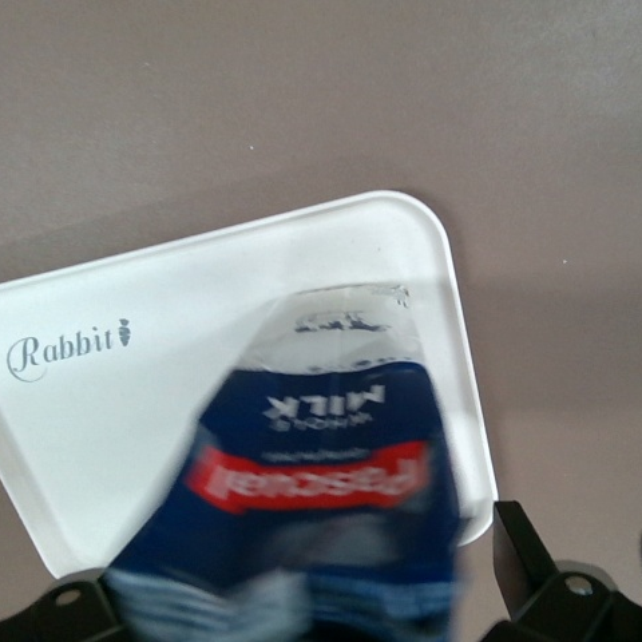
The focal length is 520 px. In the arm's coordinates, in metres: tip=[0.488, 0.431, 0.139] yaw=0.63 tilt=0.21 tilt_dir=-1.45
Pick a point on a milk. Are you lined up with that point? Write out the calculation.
Milk: pixel (325, 482)
Where the gripper would land: (378, 358)
Gap right in the image ≈ 0.000 m
Gap up in the image ≈ 0.024 m (as if seen from straight overhead; perspective puts the point's pixel below the landing spot)
Image right, in the arm's axes = (cos(yaw), sin(yaw)) = (cos(0.63), sin(0.63)) = (0.808, 0.589)
Image up, in the arm's axes = (-sin(yaw), cos(yaw)) = (-0.589, 0.808)
Move = gap right × image right + gap up × image up = 0.000 × (0.808, 0.589) + 0.024 × (-0.589, 0.808) = (-0.014, 0.019) m
New position = tip + move = (0.488, 0.431) + (-0.014, 0.019) = (0.474, 0.450) m
Distance to move = √((-0.014)² + 0.019²) = 0.024 m
Lined up (within 0.02 m)? 0.024 ≥ 0.02, so no
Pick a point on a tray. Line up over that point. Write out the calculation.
Tray: pixel (104, 401)
Where the gripper would land: (378, 358)
Gap right in the image ≈ -0.162 m
Gap up in the image ≈ -0.028 m
Image right, in the arm's axes = (cos(yaw), sin(yaw)) = (cos(0.63), sin(0.63)) = (0.808, 0.589)
Image up, in the arm's axes = (-sin(yaw), cos(yaw)) = (-0.589, 0.808)
Move = gap right × image right + gap up × image up = -0.162 × (0.808, 0.589) + (-0.028) × (-0.589, 0.808) = (-0.114, -0.118) m
New position = tip + move = (0.488, 0.431) + (-0.114, -0.118) = (0.374, 0.313) m
Distance to move = √((-0.114)² + (-0.118)²) = 0.164 m
Lined up to begin with (within 0.02 m)? 0.164 ≥ 0.02, so no
